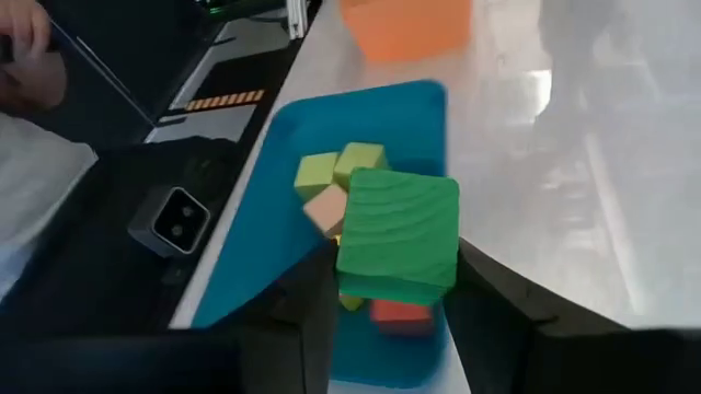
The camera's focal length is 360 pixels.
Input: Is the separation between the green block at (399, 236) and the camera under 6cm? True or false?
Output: False
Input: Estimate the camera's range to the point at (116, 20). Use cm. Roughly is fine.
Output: It's 208cm away.
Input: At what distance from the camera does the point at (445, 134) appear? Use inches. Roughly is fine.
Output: That's 9in.
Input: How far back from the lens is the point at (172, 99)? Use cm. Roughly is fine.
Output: I'd estimate 236cm.
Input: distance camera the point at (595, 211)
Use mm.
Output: Close to 217mm.
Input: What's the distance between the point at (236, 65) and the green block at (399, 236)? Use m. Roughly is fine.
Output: roughly 2.46m
